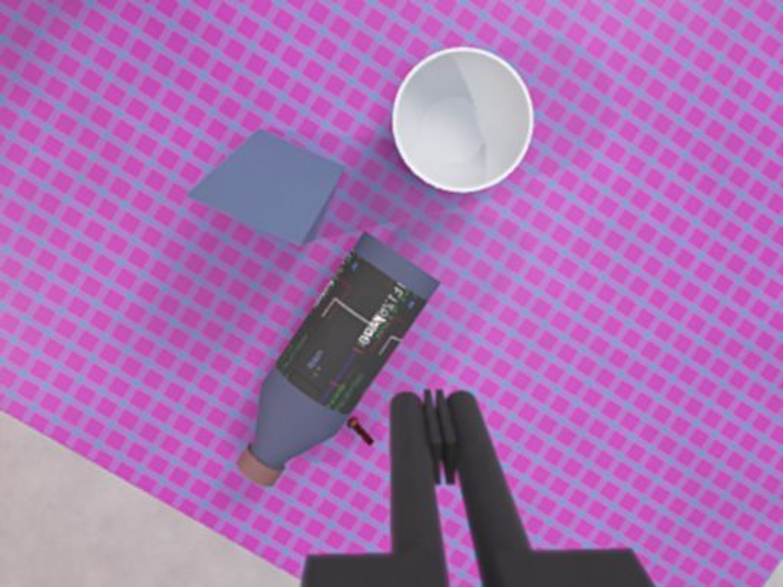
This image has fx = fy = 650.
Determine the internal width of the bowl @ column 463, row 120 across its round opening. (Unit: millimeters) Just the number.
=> 84
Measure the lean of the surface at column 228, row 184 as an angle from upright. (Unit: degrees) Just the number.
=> 26
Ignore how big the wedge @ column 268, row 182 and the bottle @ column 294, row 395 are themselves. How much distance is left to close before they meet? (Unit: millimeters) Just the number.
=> 25
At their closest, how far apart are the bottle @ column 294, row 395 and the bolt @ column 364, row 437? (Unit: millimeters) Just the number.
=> 12
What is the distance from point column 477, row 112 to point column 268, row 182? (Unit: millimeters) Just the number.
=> 158
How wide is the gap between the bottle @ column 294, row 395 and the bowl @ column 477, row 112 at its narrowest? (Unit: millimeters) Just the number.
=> 47
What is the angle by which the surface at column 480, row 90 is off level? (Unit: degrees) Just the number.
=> 50
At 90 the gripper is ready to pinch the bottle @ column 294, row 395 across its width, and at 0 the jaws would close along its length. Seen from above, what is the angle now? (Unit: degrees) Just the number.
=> 55
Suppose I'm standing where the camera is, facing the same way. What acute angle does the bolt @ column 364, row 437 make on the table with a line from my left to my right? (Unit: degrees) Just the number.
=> 49
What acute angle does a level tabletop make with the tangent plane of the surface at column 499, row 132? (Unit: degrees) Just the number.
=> 50
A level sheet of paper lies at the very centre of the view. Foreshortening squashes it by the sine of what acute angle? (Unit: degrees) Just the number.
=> 83
